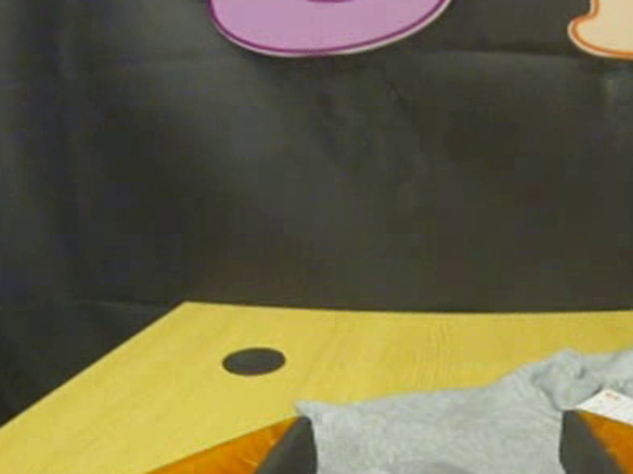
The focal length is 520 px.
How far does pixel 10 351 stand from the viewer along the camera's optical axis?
0.602 m

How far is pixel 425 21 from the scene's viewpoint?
0.445 metres

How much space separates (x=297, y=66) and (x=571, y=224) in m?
0.336

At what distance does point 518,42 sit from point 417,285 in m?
0.300

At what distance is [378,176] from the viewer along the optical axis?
1.667 ft

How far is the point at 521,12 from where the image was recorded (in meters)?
0.421

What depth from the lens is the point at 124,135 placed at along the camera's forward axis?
1.815 feet

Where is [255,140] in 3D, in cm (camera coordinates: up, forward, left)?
(11.2, 52.2, 6.6)

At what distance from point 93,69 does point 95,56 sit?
0.017 metres

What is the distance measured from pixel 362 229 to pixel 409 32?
23.0cm

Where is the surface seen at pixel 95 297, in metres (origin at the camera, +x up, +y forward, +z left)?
(-0.082, 0.596, 0.281)

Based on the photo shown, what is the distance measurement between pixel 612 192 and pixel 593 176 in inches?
1.16

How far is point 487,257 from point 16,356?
0.630 meters

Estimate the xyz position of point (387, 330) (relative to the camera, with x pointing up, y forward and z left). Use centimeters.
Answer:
(-10.5, 49.2, -6.7)

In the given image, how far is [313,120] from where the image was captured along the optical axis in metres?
0.503

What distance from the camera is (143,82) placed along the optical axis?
0.531m

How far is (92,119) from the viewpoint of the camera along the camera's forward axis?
0.556 m

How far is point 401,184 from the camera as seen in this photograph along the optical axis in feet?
1.658
